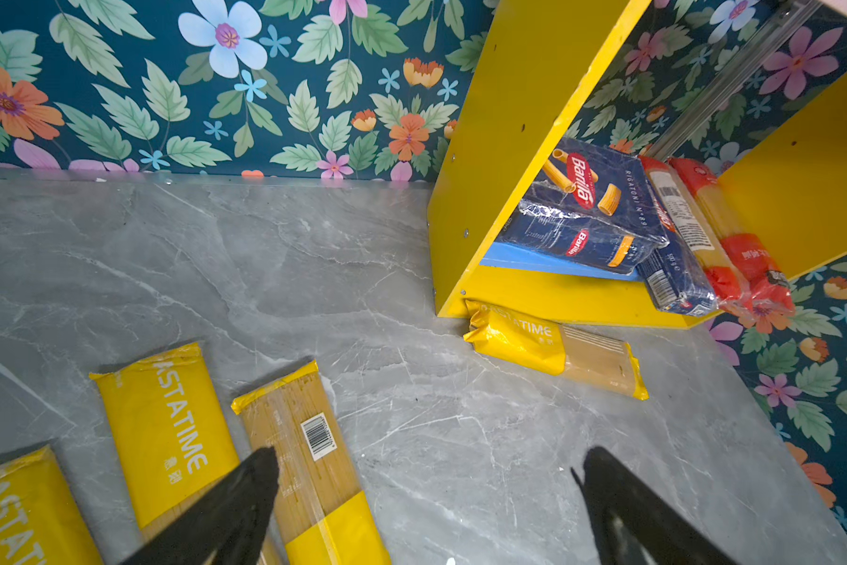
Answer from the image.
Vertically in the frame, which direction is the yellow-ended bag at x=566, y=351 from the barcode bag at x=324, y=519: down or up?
up

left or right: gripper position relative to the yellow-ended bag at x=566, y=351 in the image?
left

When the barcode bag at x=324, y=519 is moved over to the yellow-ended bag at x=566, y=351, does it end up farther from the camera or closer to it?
farther

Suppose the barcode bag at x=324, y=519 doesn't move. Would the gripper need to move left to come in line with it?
yes

